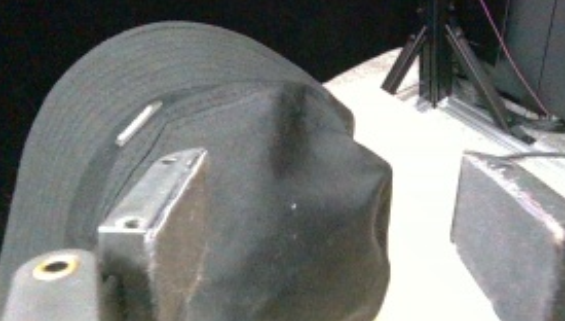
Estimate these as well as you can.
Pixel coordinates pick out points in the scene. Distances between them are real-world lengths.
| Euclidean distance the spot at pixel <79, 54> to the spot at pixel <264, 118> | 97 cm |
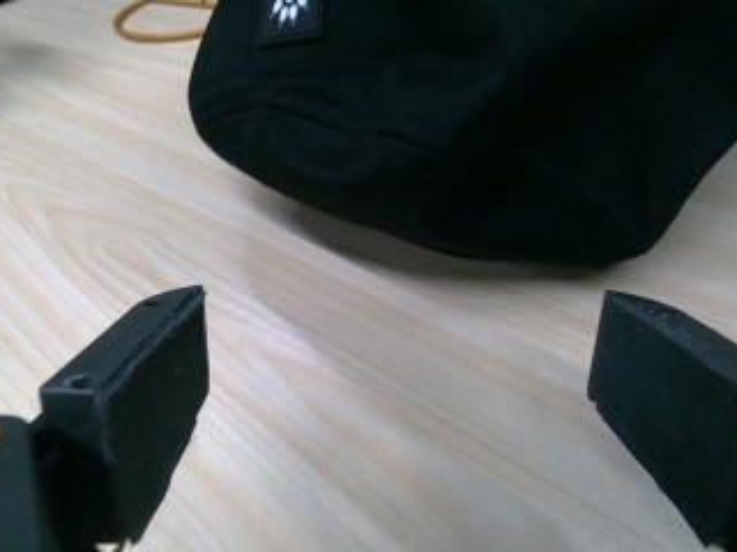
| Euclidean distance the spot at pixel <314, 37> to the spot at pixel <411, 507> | 13 cm |
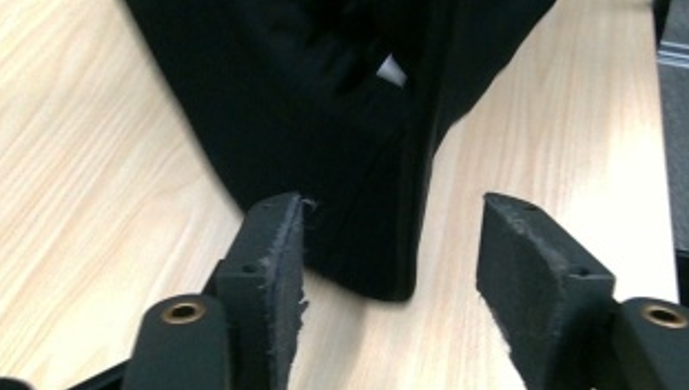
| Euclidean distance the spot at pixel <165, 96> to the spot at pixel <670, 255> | 28 cm |
